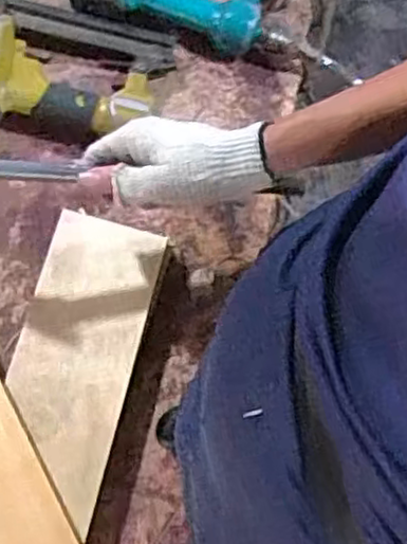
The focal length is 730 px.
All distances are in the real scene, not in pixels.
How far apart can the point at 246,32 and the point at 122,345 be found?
0.328m

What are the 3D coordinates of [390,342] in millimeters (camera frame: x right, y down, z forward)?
(82, 31, 340)

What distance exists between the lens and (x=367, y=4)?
5.208 feet

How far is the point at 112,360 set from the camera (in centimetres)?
60.5

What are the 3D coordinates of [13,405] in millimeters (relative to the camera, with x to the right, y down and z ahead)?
(-149, 104, 565)

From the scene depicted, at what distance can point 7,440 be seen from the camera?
557 mm

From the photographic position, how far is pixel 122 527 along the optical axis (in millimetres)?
590

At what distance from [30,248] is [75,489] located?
215 millimetres

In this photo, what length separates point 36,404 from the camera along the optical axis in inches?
22.92

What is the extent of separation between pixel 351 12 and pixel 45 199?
1112 mm

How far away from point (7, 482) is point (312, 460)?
264mm

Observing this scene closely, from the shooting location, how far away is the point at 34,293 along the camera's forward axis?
0.610m

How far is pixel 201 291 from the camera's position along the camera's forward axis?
664 millimetres

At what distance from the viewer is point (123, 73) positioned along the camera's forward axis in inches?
27.91

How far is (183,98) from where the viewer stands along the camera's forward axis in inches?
28.15

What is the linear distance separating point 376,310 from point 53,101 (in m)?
0.410

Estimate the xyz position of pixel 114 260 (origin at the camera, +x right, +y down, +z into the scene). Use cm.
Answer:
(-7.8, -1.0, 63.0)
